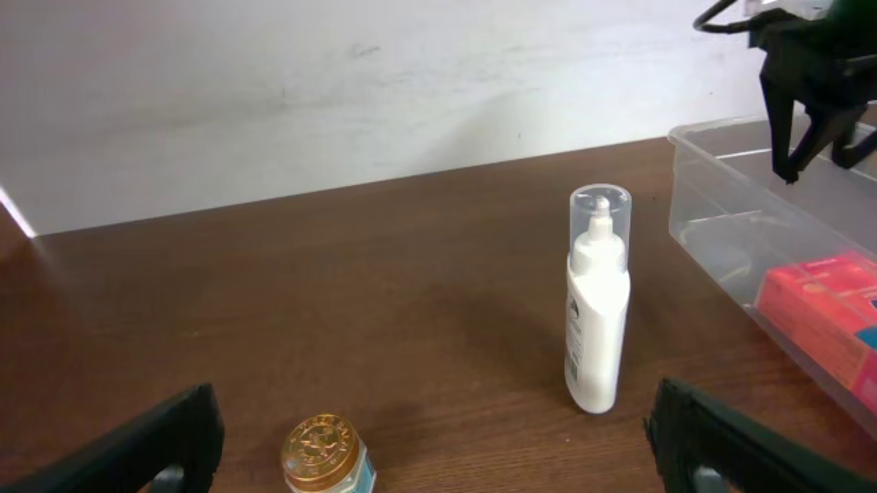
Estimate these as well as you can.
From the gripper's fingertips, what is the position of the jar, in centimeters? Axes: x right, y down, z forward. (-5.7, 6.9, 12.5)
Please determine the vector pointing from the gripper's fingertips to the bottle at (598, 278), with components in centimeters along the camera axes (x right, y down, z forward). (8.1, -1.8, 13.0)
